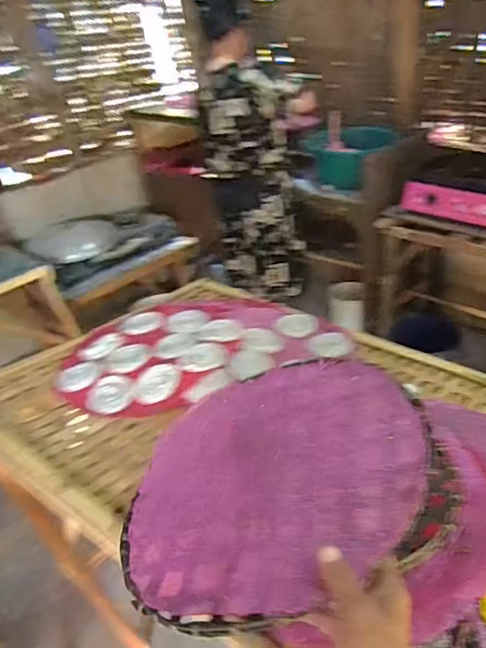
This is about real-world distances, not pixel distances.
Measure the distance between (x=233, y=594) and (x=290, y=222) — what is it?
2.070 meters

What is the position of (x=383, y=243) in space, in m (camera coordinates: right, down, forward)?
(0.608, -0.300, 2.173)

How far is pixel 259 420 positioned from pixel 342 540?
221mm

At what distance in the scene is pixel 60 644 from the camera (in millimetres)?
1509

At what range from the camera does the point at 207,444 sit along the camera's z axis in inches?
24.15

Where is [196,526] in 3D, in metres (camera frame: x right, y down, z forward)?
(-0.050, 0.220, 0.511)

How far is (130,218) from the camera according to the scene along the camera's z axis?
263.5 centimetres

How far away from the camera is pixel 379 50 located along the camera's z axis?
2.590 m

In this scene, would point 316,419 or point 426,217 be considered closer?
point 316,419

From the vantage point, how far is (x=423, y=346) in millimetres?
2168

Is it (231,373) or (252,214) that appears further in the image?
(252,214)

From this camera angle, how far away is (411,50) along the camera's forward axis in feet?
8.011

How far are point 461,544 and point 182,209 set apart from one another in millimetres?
2570

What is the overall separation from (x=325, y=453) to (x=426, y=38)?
2.386 metres

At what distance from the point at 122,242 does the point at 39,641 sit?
174.1cm

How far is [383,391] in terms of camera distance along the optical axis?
53.7 centimetres

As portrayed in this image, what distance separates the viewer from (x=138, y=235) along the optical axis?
8.745 feet

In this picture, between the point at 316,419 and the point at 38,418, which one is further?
the point at 38,418

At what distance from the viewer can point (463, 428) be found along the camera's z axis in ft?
2.375

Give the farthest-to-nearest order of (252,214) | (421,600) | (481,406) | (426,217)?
(252,214) → (426,217) → (481,406) → (421,600)

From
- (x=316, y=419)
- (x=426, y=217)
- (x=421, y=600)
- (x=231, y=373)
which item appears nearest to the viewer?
(x=421, y=600)

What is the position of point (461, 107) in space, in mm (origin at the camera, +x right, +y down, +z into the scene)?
(1001, -910, 2416)

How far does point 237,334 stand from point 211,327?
55mm
